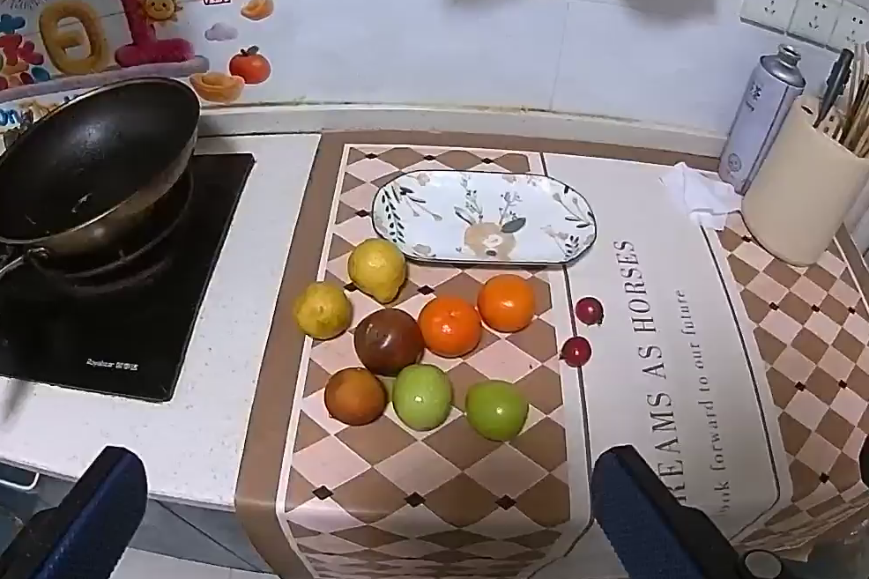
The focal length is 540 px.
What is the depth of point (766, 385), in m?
0.492
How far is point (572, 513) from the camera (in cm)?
43.6
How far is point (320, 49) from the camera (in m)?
0.698
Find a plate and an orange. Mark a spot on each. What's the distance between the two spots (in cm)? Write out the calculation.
Plate: at (440, 215), depth ≈ 66.4 cm
Orange: at (449, 322), depth ≈ 52.2 cm
Offset across the image ≈ 12.5 cm
Depth offset = 66.4 - 52.2 = 14.2 cm
Distance = √(offset across the image² + depth offset²) = √(12.5² + 14.2²) = 18.9 cm
